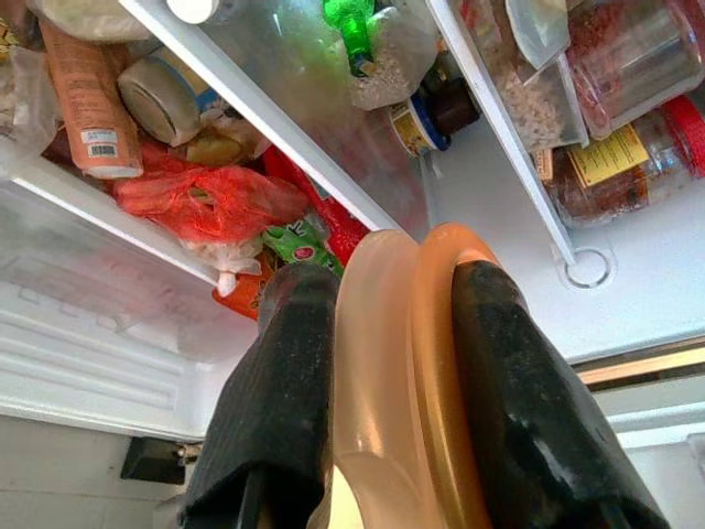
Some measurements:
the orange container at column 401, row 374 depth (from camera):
0.07 m
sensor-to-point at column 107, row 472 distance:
0.70 m
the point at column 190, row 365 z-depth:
0.78 m
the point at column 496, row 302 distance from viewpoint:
0.07 m
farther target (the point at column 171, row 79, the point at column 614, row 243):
the point at column 614, row 243
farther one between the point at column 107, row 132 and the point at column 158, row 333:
the point at column 158, row 333
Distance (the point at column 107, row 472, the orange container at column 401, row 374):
0.81 m
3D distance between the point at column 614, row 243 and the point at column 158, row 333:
0.64 m
